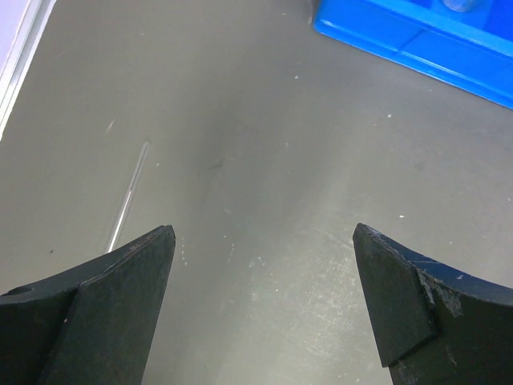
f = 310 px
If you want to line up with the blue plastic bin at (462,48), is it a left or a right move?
Right
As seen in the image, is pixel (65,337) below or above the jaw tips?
Below
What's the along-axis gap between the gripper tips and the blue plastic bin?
18.1 centimetres
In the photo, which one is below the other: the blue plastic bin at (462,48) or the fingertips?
The fingertips
